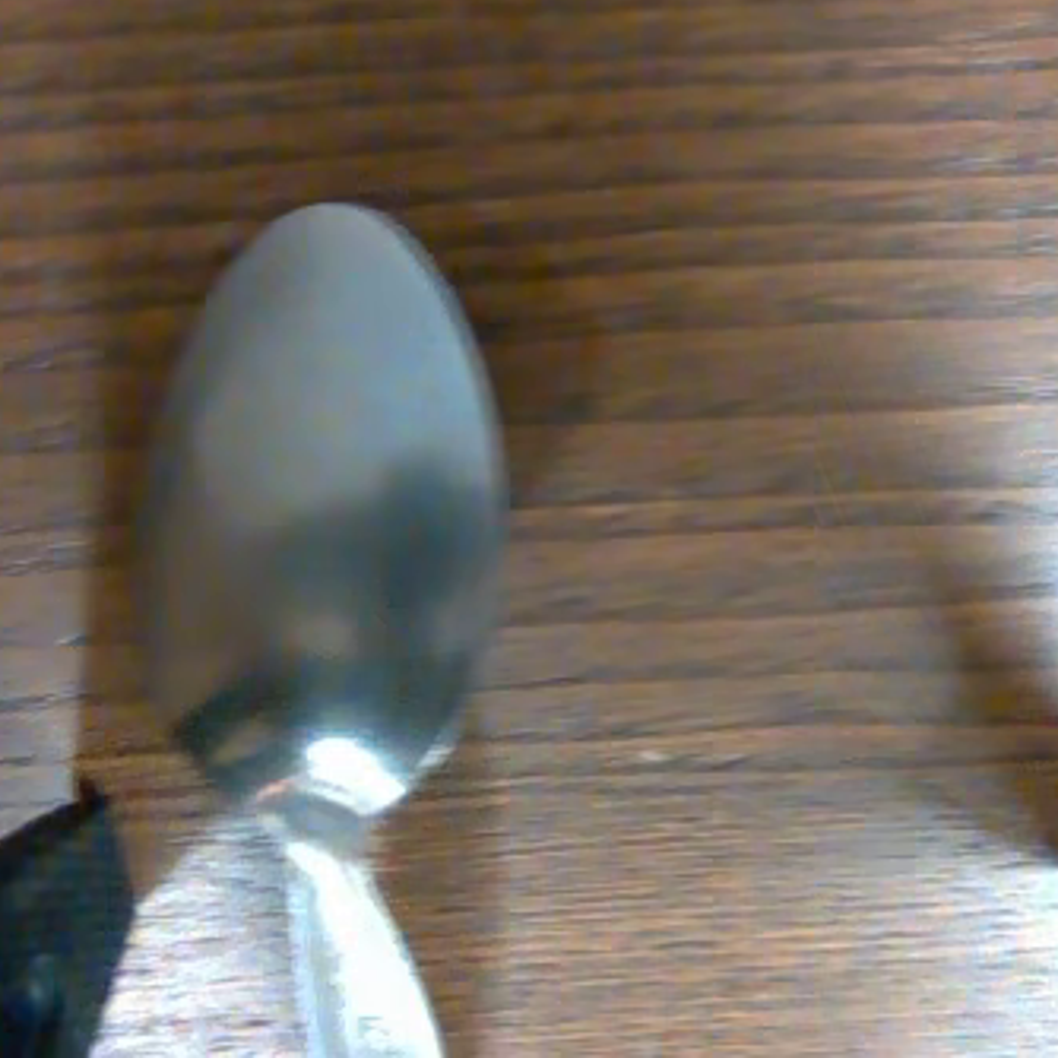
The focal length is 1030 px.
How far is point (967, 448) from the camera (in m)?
0.08
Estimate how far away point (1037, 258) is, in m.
0.08
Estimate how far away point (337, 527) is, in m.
0.08
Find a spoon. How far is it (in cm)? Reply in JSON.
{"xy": [327, 476], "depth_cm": 7.7}
